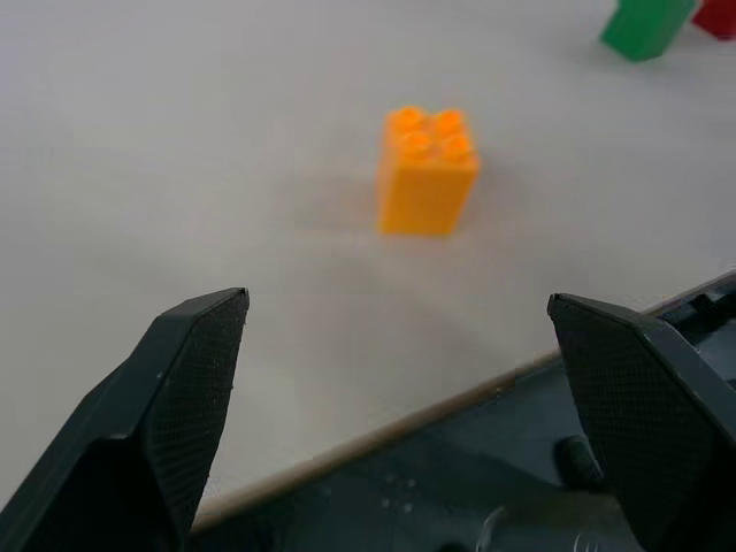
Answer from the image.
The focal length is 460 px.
| which nearer the spot at [422, 270] or the spot at [182, 324] | The spot at [182, 324] |
| less depth (the spot at [98, 421] vs the spot at [461, 263]) | The spot at [98, 421] |
| depth to the spot at [423, 328] | 0.160 m |
| the spot at [696, 397] distance from viewpoint | 0.061 m |
| estimated depth of the spot at [684, 384] | 0.063 m |
| Distance (the spot at [423, 328], the spot at [461, 263]) | 0.032 m |
